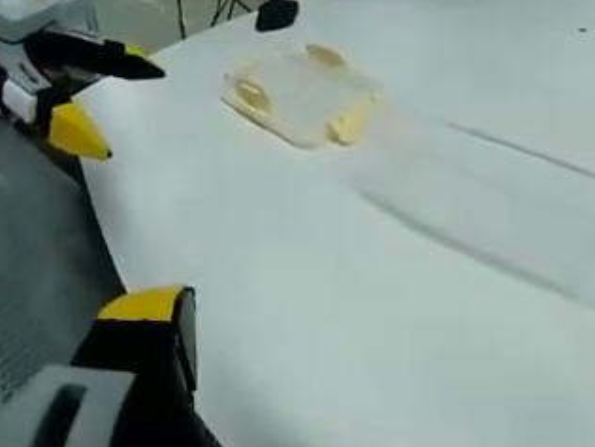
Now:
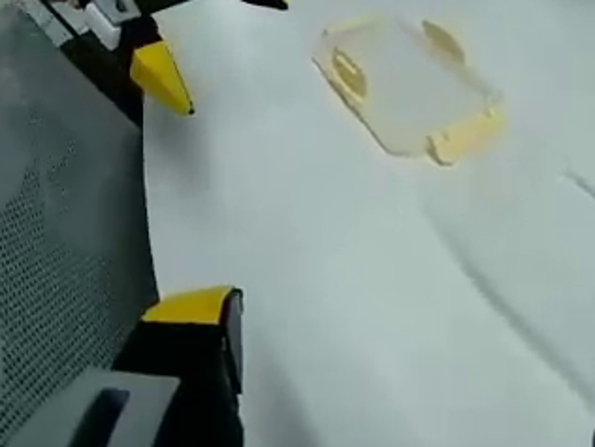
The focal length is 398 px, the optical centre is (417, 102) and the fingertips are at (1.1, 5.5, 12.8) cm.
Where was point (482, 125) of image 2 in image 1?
[369, 107]
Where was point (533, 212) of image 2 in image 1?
[432, 159]
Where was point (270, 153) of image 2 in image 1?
[198, 172]
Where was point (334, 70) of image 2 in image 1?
[239, 98]
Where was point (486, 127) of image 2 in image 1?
[374, 107]
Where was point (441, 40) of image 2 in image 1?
[324, 56]
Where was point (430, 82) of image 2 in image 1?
[321, 88]
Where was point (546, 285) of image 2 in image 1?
[459, 207]
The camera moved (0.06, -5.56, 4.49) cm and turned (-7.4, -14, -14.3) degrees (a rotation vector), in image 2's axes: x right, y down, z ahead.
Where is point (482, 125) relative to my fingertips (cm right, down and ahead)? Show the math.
Match in image 1: (369, 107)
Lens distortion: small
With the camera's turn undone = (369, 107) rotated by (7.4, 14, 14.3) degrees = (473, 56)
Parallax in y = 56 − 125 = -69 px
Pixels from centre = 56 − 102 = -46 px
Depth = (focal length × move down − pixels from centre × move ahead) ÷ parallax = (398 × (-5.56) − (-46) × 4.49) ÷ (-69) = (-2212.88 − (-206.54)) ÷ (-69) = -2006.34 ÷ (-69) = 29.1 cm
Right of the camera = (x − centre x) × depth ÷ focal length = (482 − 417) × 29.1 ÷ 398 = 4.8 cm
Down from the camera = (y − centre y) × depth ÷ focal length = (125 − 102) × 29.1 ÷ 398 = 1.7 cm
Offset = (right, down, depth) − fingertips = (4.8, 1.7, 29.1) − (1.1, 5.5, 12.8) = (3.7, -3.8, 16.3) cm
Between the fingers? no
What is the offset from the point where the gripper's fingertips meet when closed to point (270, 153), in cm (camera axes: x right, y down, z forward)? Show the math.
Match in image 1: (198, 172)
Lens distortion: large, but it mostly cancels out here
With the camera's turn undone = (198, 172) rotated by (7.4, 14, 14.3) degrees = (309, 77)
Parallax in y = 77 − 153 = -76 px
Pixels from centre = 77 − 102 = -25 px
Depth = (focal length × move down − pixels from centre × move ahead) ÷ parallax = (398 × (-5.56) − (-25) × 4.49) ÷ (-76) = (-2212.88 − (-112.25)) ÷ (-76) = -2100.63 ÷ (-76) = 27.6 cm
Right of the camera ≈ -10.8 cm
Down from the camera ≈ 3.7 cm
Offset = (right, down, depth) − fingertips = (-10.8, 3.7, 27.6) − (1.1, 5.5, 12.8) = (-11.9, -1.8, 14.8) cm
Between the fingers? no
